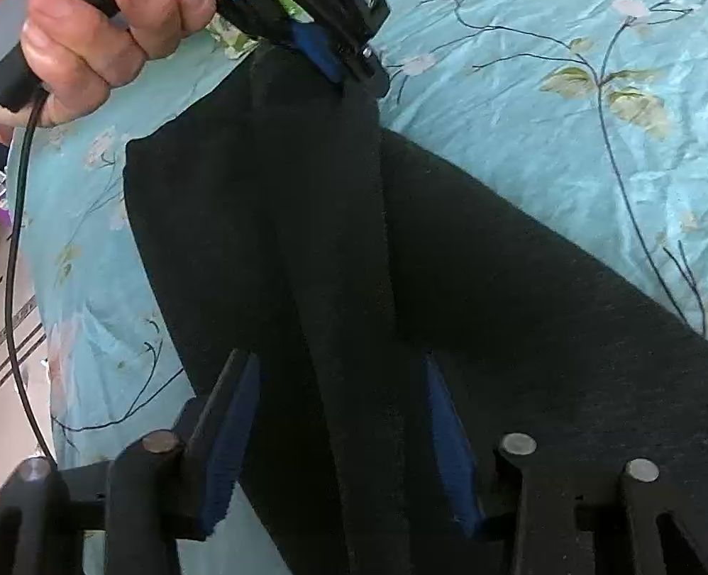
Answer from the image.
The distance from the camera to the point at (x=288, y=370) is 17.5 cm.
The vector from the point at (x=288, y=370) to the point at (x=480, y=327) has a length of 7.8 cm.
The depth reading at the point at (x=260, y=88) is 29.8 cm.
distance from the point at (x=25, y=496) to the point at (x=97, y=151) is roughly 50.6 cm
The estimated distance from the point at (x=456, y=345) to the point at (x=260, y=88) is 25.0 cm.
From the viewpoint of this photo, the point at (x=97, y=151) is 44.6 cm away.
